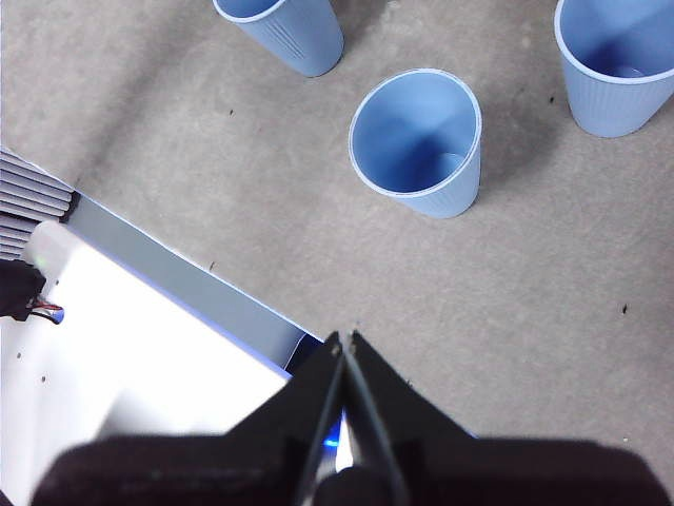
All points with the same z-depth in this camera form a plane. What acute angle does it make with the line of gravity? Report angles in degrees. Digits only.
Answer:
65
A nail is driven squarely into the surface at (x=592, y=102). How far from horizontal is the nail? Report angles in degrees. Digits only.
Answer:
8
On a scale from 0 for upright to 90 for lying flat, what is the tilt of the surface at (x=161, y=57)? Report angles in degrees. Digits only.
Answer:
90
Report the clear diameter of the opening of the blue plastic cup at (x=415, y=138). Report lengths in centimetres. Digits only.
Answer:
6.8
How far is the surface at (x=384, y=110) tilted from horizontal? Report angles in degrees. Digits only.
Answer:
88
